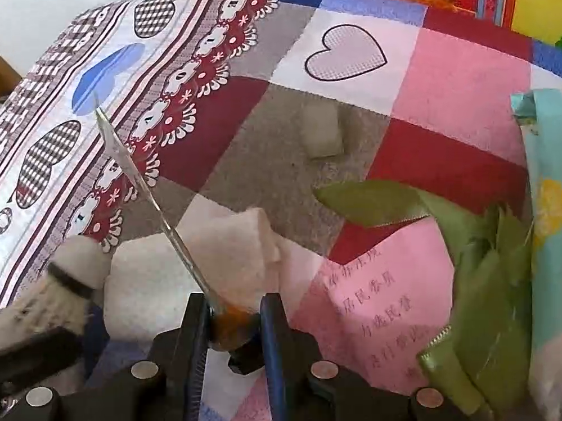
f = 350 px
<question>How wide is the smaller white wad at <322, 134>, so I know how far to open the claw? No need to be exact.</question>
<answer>2 centimetres</answer>
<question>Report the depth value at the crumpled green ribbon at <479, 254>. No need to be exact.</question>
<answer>8 centimetres</answer>
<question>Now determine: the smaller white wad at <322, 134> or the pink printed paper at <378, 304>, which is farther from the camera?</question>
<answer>the smaller white wad</answer>
